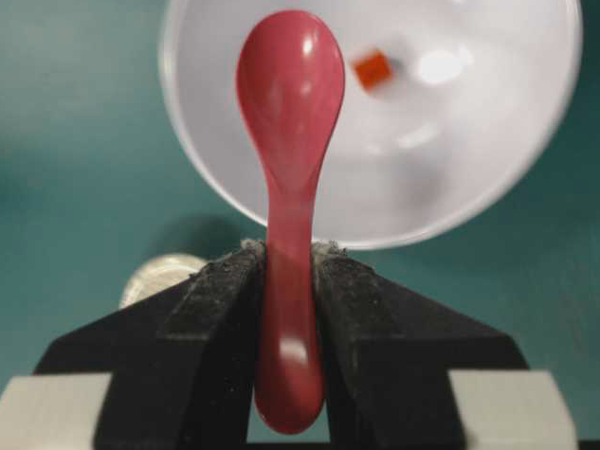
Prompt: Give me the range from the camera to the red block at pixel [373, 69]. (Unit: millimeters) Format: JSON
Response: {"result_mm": 277}

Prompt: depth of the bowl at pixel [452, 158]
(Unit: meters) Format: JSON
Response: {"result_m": 0.26}

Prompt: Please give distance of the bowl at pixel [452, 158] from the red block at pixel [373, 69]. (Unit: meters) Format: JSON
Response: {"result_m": 0.05}

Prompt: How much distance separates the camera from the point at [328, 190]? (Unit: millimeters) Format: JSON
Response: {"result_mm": 266}

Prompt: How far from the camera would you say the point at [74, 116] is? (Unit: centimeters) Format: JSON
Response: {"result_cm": 33}

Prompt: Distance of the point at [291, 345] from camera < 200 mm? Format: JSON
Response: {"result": true}

